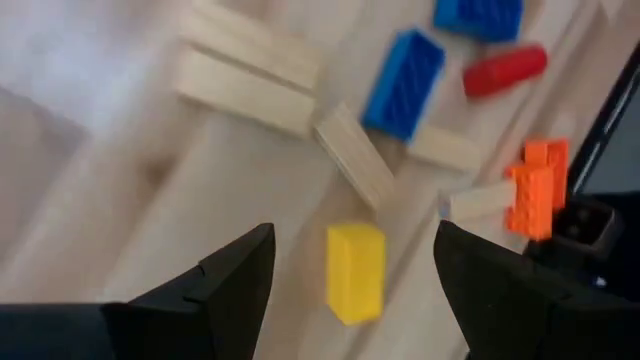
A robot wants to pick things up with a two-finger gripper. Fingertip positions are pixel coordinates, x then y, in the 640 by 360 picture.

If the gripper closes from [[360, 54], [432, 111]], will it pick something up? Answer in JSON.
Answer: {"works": true}

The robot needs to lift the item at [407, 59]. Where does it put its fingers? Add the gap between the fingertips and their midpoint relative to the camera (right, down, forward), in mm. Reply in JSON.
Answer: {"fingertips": [[359, 75], [432, 96]], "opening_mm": 63, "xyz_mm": [52, -67, 223]}

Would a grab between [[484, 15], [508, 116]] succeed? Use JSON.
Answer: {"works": false, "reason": "blocked"}

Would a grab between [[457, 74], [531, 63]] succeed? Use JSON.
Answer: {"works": true}

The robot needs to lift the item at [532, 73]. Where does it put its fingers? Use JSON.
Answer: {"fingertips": [[455, 74], [528, 40]]}

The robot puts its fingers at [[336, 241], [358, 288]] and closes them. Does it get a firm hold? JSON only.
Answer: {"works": false, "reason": "too_narrow"}

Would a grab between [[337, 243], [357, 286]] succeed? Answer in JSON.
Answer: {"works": false, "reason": "too_narrow"}

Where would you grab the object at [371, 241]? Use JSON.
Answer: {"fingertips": [[324, 316], [372, 213]]}

